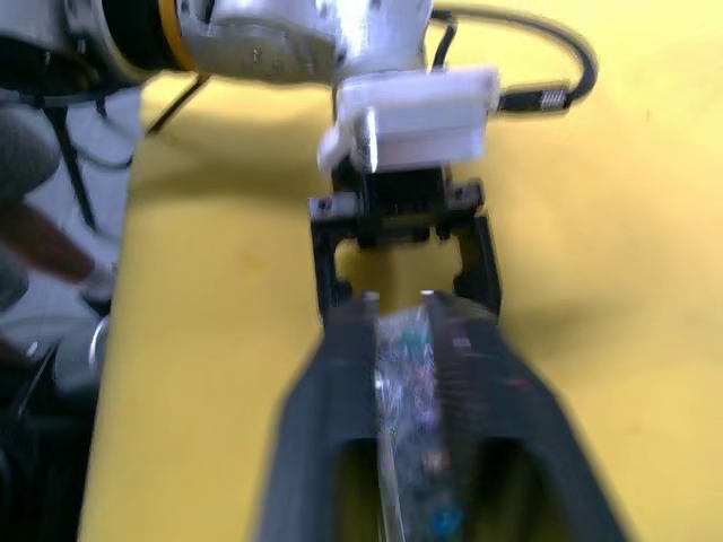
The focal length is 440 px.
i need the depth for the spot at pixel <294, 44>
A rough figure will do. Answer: Maybe 18cm.
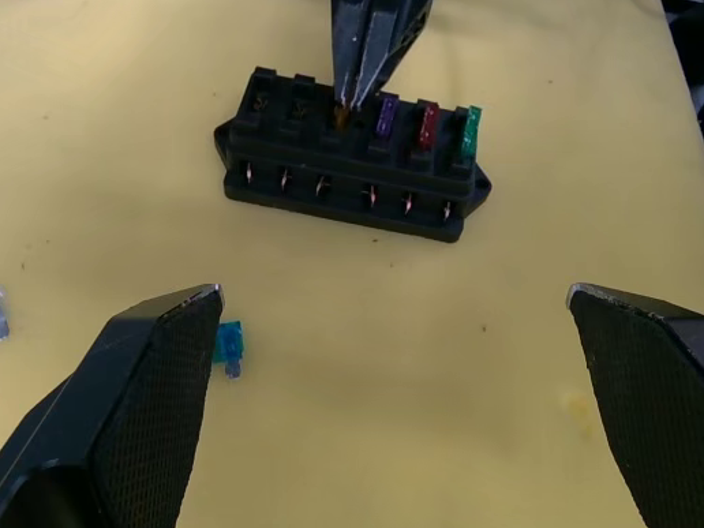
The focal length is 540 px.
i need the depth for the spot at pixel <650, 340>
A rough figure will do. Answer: Maybe 8cm.
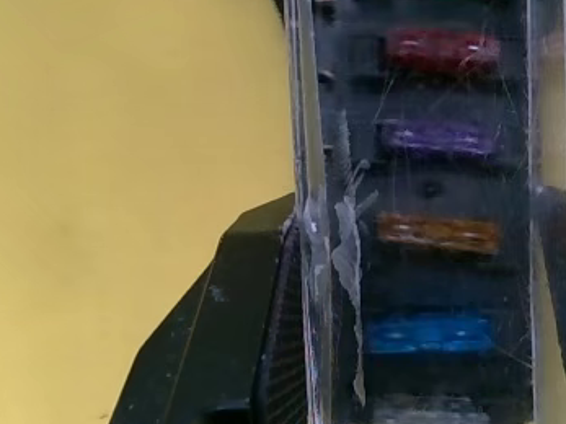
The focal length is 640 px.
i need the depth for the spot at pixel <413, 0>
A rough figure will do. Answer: Maybe 9cm.
